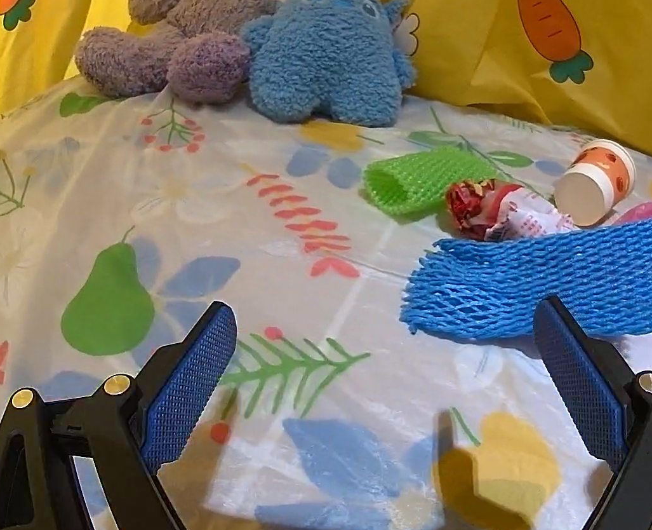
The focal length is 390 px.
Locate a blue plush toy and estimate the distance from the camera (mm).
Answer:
(327, 50), 346 mm

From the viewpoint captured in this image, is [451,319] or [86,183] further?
[86,183]

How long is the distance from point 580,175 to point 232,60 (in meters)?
0.344

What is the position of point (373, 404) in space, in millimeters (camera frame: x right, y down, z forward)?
(20, 66, 173)

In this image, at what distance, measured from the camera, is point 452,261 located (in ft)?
0.740

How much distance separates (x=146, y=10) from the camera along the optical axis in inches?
16.33

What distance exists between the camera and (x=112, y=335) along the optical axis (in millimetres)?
180

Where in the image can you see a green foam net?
(422, 180)

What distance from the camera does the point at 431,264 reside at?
0.226 meters

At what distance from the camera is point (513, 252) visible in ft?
0.675

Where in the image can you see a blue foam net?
(555, 282)

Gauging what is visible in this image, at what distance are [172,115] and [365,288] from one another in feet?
0.860

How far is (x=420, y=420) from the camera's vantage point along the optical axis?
0.168m

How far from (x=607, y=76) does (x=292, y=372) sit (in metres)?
0.539

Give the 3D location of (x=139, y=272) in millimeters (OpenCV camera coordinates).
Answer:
(-111, 8, 213)

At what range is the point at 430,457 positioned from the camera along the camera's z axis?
0.154 metres

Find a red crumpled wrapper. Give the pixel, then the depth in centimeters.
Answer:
(485, 209), 24.1 centimeters

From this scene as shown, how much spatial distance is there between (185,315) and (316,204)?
0.133 meters

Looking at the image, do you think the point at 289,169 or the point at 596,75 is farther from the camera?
the point at 596,75

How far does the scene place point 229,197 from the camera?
10.89 inches

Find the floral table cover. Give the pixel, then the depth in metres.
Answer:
(73, 203), 0.242 metres

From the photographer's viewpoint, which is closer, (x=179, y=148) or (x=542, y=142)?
(x=179, y=148)
